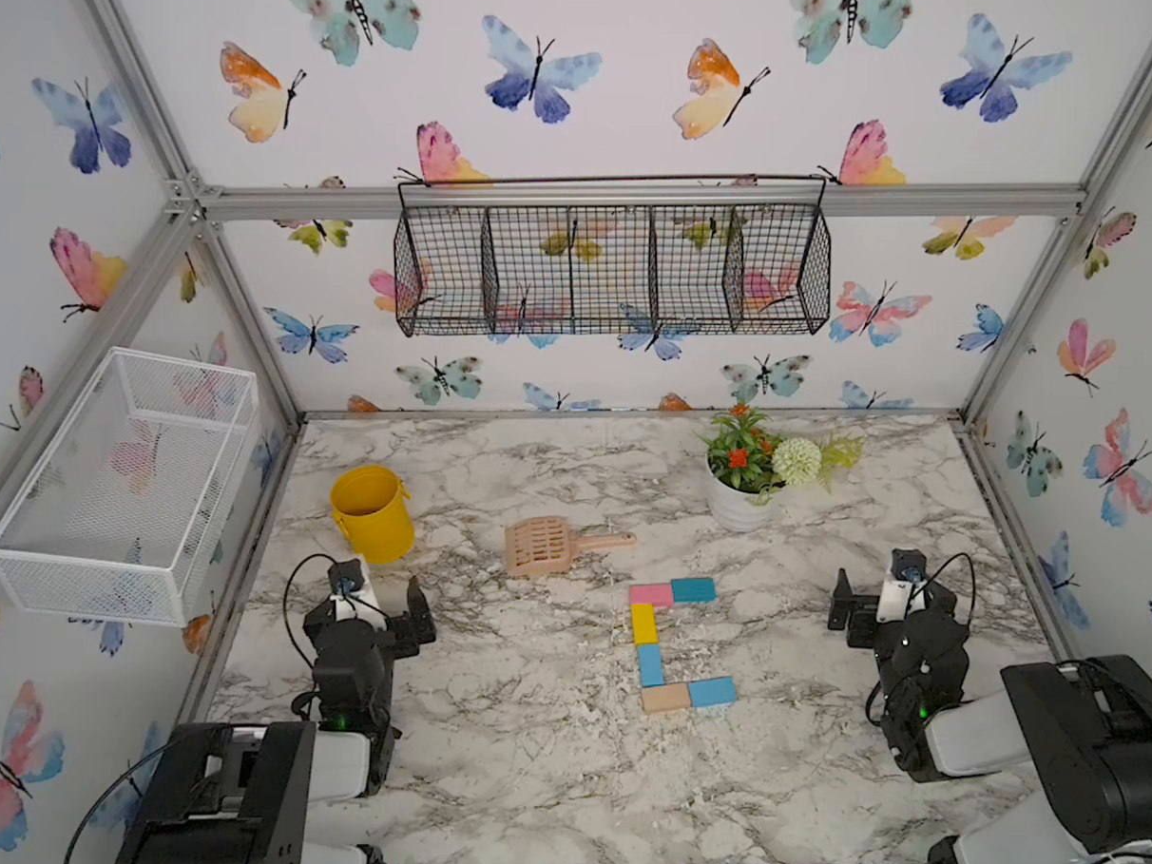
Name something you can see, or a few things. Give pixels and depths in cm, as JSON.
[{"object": "pink building block", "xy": [657, 595], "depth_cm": 100.6}, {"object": "yellow building block", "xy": [643, 626], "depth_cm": 97.2}, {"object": "teal building block", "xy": [684, 589], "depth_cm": 101.0}, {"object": "beige plastic slotted scoop", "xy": [536, 547], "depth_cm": 105.0}]
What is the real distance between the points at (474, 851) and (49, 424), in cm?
61.7
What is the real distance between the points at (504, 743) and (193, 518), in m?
0.45
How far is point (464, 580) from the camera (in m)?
1.03
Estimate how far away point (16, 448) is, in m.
0.66
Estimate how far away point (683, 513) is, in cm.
110.4
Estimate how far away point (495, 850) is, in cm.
80.9
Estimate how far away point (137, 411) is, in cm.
81.5
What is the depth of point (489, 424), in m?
1.24
